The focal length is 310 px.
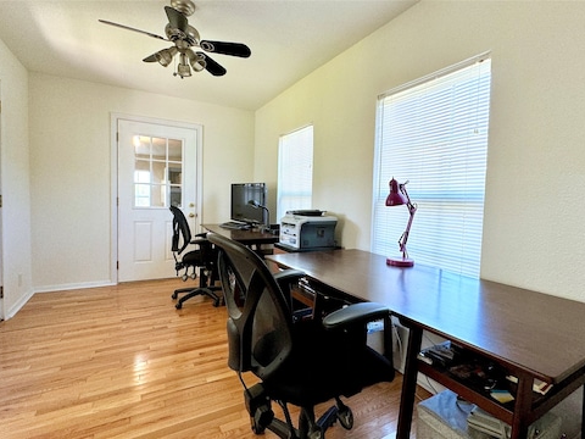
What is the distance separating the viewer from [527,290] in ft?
4.46

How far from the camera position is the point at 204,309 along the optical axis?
3312 mm

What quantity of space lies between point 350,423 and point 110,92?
4.37 m

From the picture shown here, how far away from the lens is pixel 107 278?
420 cm

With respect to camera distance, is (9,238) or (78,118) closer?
(9,238)

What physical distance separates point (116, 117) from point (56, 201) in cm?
120

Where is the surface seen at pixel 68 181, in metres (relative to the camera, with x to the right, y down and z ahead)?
(-2.59, -0.45, 3.95)

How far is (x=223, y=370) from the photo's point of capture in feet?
7.02

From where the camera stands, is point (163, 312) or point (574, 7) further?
point (163, 312)

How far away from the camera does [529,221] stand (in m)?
1.38

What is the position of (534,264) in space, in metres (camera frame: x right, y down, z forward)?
(1.15, 0.21, 1.36)

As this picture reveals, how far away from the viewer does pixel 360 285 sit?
144cm

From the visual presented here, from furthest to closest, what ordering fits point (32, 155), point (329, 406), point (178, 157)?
point (178, 157), point (32, 155), point (329, 406)

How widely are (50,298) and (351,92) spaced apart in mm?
3833

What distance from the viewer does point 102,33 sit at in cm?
270

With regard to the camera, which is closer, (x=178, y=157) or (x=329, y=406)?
(x=329, y=406)

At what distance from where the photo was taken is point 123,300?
3.60m

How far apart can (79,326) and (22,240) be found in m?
1.33

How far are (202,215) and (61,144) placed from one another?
176 cm

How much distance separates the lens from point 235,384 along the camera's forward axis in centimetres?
195

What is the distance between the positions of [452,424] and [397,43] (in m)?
2.27

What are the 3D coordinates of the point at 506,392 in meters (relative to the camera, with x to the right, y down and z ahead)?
(0.71, 0.57, 0.95)

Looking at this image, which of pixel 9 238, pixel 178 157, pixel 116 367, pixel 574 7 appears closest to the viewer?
pixel 574 7
